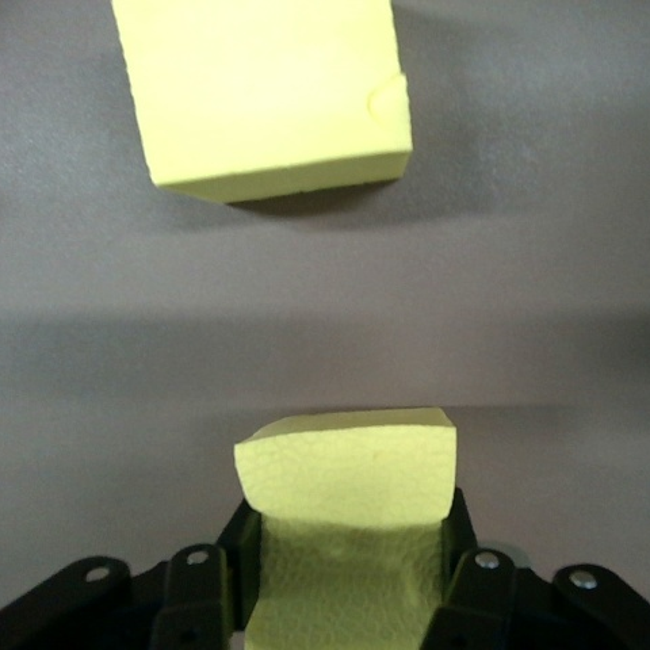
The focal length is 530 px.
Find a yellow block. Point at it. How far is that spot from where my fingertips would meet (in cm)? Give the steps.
Where the fingertips would meet: pixel (355, 529), depth: about 16.4 cm
Yellow block: pixel (268, 98), depth: about 12.3 cm
Forward = object depth - fingertip depth = 12.3 - 16.4 = -4.1 cm
Right of the fingertips: about -1.8 cm
Down from the fingertips: about -11.7 cm
Straight-line distance = sqrt(forward^2 + right^2 + down^2) = sqrt((-4.1)^2 + (-1.8)^2 + (-11.7)^2) = 12.5 cm
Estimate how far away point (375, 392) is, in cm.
19.5
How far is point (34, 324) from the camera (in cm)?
19.0
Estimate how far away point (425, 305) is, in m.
0.190
